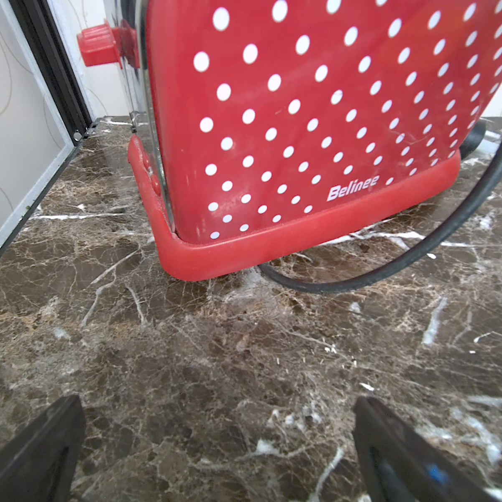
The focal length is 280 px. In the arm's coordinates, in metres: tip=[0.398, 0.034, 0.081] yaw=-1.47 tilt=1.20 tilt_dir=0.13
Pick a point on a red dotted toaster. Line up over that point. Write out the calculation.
Red dotted toaster: pixel (305, 108)
Going straight down, the gripper lands at: (225, 450)
Offset right in the image ≈ 0.047 m
Offset up in the image ≈ 0.117 m
Image right, in the arm's axes = (cos(yaw), sin(yaw)) = (cos(-1.47), sin(-1.47)) = (0.101, -0.995)
Image up, in the arm's axes = (-sin(yaw), cos(yaw)) = (0.995, 0.101)
Move = offset right × image right + offset up × image up = 0.047 × (0.101, -0.995) + 0.117 × (0.995, 0.101) = (0.121, -0.035) m
Goal = tip + move = (0.398, 0.034) + (0.121, -0.035) = (0.519, -0.001) m
Distance to move = √(0.121² + (-0.035)²) = 0.126 m
Already lined up (within 0.02 m)? 0.126 ≥ 0.02, so no
